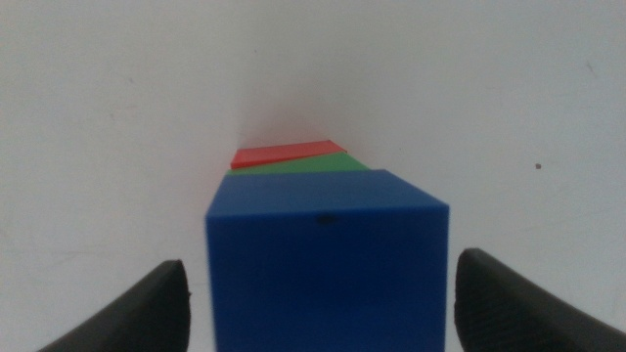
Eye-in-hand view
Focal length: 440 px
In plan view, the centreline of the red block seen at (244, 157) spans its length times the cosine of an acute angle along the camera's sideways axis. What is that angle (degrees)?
Roughly 7 deg.
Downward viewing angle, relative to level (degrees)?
Roughly 78 deg.
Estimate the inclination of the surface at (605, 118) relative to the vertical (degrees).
Roughly 90 deg.
